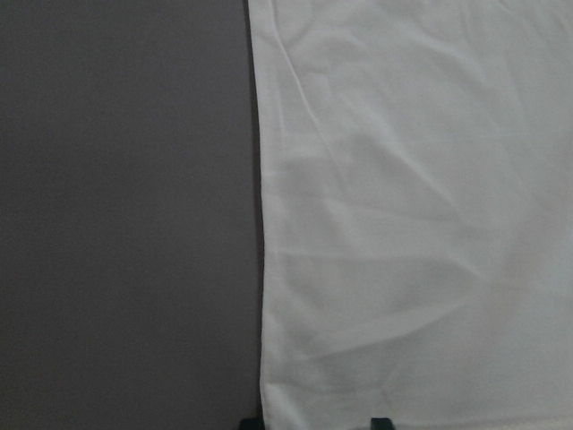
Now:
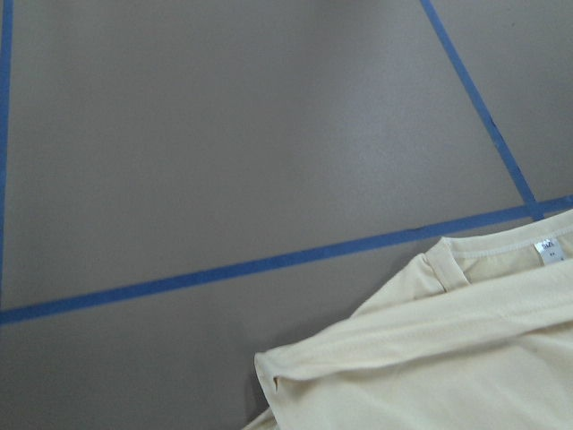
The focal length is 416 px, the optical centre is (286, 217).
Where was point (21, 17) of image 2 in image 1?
out of view
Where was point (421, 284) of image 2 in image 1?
out of view
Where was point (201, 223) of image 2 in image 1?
out of view
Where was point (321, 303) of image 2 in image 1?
out of view
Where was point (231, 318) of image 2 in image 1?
out of view
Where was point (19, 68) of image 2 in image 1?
out of view
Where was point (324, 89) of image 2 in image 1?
out of view
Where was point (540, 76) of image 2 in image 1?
out of view
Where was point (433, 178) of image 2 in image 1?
out of view
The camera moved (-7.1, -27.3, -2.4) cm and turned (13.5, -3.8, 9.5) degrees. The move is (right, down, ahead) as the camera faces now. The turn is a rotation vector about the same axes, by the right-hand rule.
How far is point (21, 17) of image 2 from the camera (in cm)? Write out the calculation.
In image 1: out of view, so can't triangulate
Depth ≈ 39.1 cm
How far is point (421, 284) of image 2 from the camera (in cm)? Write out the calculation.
In image 1: out of view, so can't triangulate
Depth ≈ 28.6 cm
